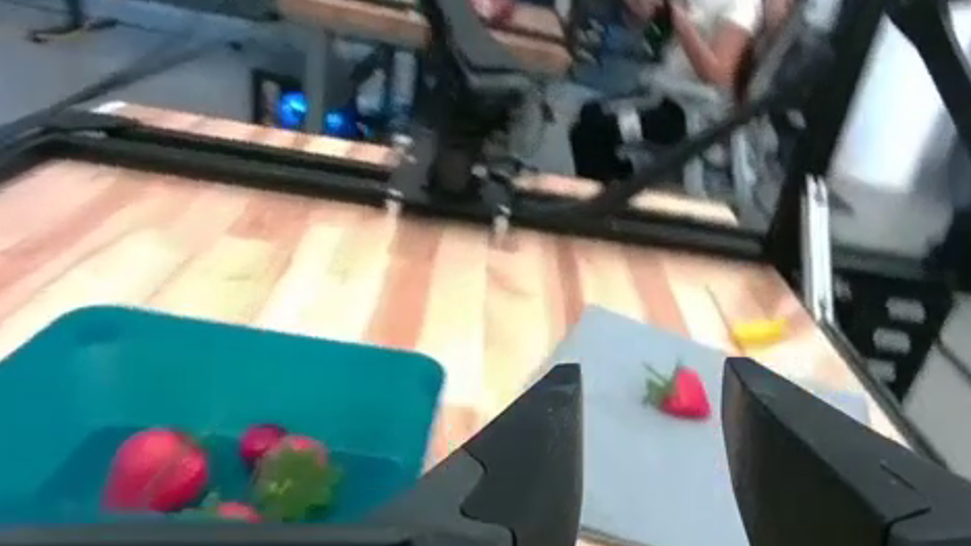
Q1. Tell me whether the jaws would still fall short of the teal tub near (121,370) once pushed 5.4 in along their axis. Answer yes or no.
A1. Yes.

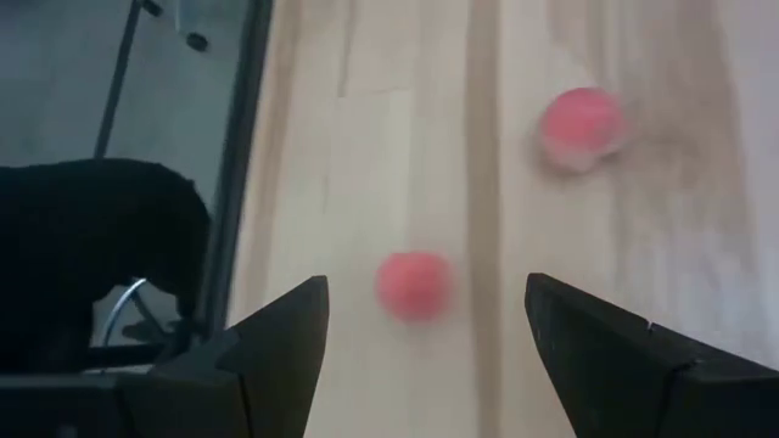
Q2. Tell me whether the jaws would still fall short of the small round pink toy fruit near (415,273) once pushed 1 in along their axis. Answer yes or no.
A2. Yes.

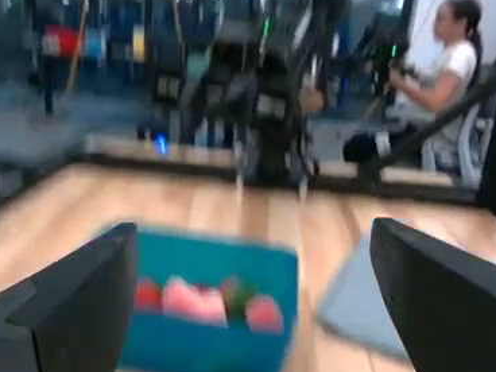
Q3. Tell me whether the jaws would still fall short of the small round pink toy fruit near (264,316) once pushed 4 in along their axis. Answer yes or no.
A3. Yes.

